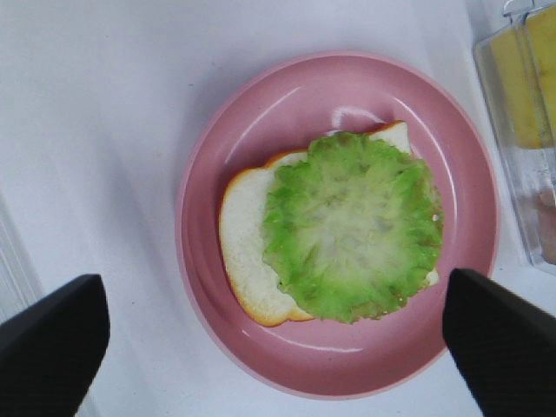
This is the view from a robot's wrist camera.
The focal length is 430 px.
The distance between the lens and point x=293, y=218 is 0.249 metres.
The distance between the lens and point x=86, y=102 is 0.249 metres.
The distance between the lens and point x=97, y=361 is 0.114 metres.
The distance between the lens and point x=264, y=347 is 0.265 metres.
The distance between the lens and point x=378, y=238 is 0.264 metres.
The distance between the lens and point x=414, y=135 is 0.291 metres.
